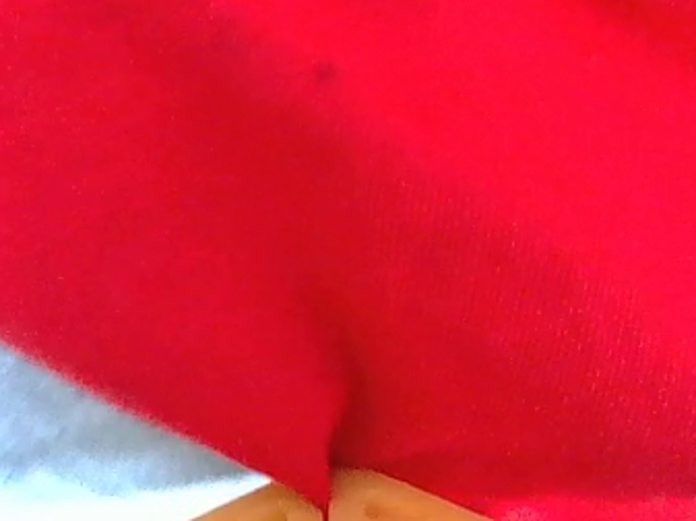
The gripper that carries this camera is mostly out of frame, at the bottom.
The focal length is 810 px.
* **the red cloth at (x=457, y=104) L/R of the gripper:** right
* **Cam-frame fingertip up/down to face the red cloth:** up
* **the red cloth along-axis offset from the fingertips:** 0.012 metres
